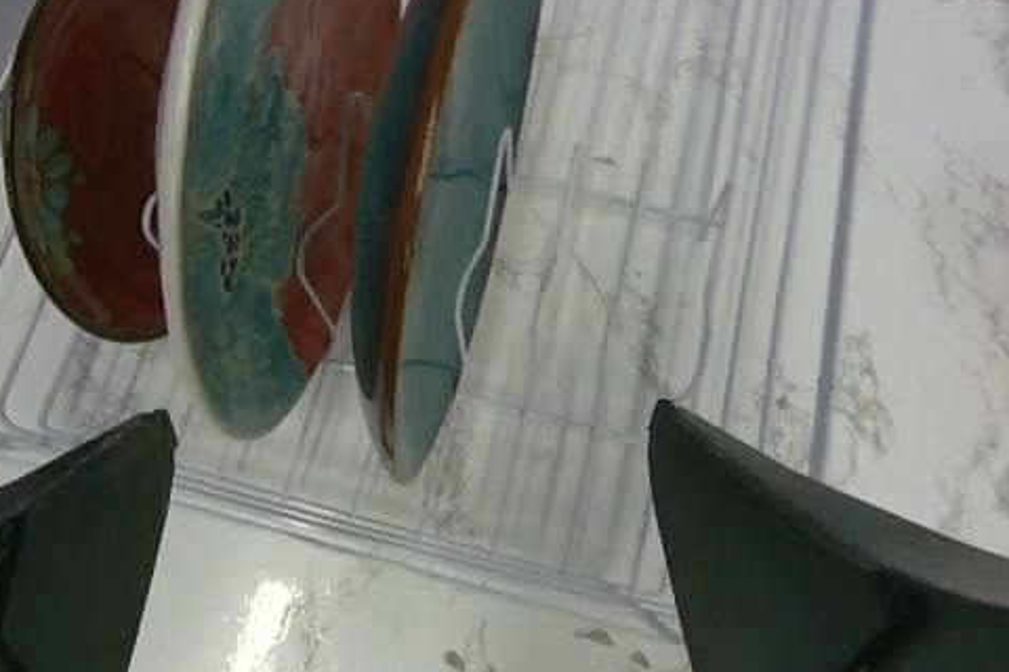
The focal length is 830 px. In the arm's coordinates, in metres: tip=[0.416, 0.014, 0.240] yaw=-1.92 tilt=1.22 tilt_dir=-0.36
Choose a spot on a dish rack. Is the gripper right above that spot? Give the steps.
Dish rack: at (642, 288)
Going straight down, the gripper lands at: (399, 541)
Gap right in the image ≈ 0.117 m
Gap up in the image ≈ 0.118 m
Image right, in the arm's axes = (cos(yaw), sin(yaw)) = (cos(-1.92), sin(-1.92)) = (-0.342, -0.940)
Image up, in the arm's axes = (-sin(yaw), cos(yaw)) = (0.940, -0.342)
Move = gap right × image right + gap up × image up = 0.117 × (-0.342, -0.940) + 0.118 × (0.940, -0.342) = (0.071, -0.150) m
Target = tip + move = (0.416, 0.014) + (0.071, -0.150) = (0.487, -0.136) m
Distance to move = √(0.071² + (-0.150)²) = 0.166 m
Lined up (within 0.02 m)? 0.166 ≥ 0.02, so no
